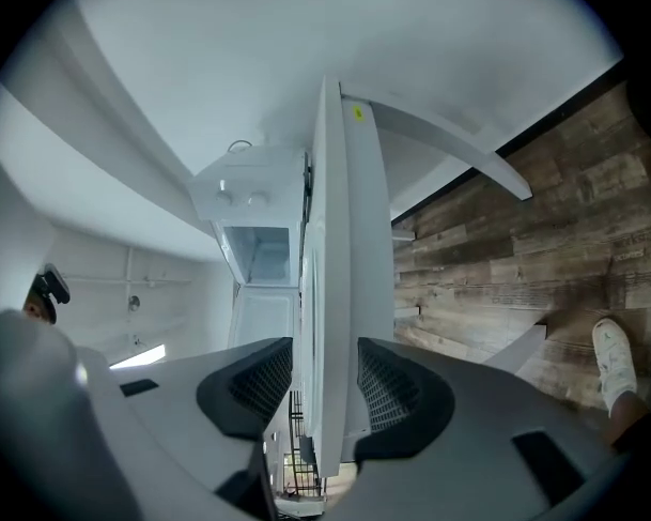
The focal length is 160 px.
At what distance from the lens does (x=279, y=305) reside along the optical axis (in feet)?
1.906

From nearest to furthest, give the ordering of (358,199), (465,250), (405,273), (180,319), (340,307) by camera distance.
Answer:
(340,307) → (358,199) → (465,250) → (405,273) → (180,319)

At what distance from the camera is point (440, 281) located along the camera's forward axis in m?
0.813

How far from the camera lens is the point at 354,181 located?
16.3 cm

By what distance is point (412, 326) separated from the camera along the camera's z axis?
102.8 centimetres

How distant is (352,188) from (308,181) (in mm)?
181

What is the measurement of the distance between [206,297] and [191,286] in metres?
0.454

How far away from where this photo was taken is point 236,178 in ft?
0.868

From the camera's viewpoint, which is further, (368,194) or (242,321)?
(242,321)

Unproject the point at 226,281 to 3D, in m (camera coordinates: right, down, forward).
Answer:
(-2.084, 0.447, 3.063)

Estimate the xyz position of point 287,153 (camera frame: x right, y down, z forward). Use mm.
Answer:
(-108, -301, 401)

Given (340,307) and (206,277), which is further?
(206,277)

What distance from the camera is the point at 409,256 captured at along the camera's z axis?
106.5 centimetres

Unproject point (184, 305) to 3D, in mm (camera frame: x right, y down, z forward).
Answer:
(-3086, 980, 2802)

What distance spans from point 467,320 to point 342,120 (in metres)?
0.962

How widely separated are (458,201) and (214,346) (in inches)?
169.33

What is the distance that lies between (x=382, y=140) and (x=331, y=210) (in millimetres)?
552

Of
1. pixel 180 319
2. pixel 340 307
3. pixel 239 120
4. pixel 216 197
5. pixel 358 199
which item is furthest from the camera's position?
pixel 180 319

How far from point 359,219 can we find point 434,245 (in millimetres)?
934

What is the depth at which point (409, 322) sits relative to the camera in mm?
1053

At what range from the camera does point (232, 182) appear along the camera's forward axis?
0.267 meters

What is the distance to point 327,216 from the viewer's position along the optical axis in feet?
0.471

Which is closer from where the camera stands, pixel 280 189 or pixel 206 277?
pixel 280 189
